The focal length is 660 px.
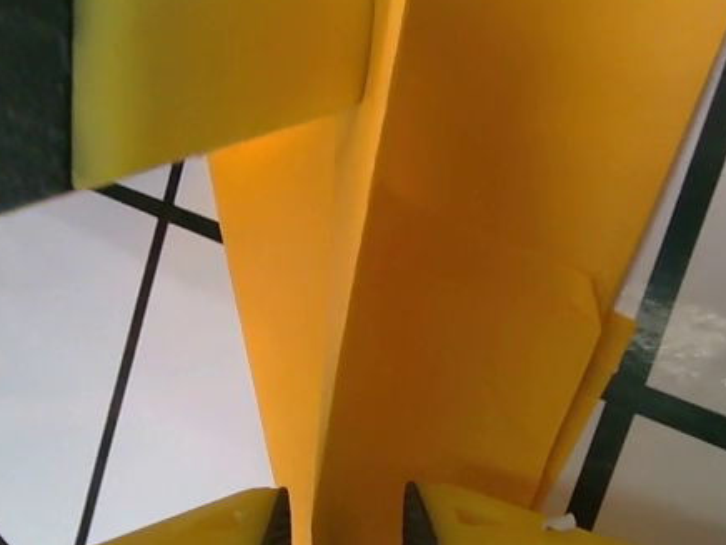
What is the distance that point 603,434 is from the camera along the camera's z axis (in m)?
0.091

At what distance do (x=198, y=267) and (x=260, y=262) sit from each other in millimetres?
18

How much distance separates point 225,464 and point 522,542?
72 millimetres

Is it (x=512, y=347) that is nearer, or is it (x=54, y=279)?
(x=512, y=347)

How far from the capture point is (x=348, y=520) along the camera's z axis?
0.104 meters

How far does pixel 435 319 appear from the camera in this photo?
10.0cm

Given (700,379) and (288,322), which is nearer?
(700,379)

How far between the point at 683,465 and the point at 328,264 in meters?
0.062

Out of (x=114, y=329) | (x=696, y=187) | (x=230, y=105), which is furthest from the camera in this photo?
(x=114, y=329)

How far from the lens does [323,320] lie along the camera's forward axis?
0.116 metres

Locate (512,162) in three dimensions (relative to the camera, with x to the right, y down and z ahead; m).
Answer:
(0.022, -0.016, 0.097)

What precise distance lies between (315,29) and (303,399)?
0.067 m

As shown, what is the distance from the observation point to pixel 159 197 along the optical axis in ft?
0.475

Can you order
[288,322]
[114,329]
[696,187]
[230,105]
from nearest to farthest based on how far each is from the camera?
[230,105]
[696,187]
[288,322]
[114,329]

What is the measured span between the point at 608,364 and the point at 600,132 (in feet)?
0.104

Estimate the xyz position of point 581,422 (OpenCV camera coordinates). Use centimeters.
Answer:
(3.0, 2.1, 9.2)

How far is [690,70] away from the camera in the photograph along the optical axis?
87 mm

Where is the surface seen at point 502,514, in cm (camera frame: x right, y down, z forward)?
(1.7, 2.9, 7.9)

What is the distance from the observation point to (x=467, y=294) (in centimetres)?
9.9

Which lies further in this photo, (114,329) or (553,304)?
(114,329)

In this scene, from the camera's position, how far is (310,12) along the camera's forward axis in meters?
0.072

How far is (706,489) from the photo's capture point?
0.274 ft

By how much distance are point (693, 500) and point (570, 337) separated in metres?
0.025
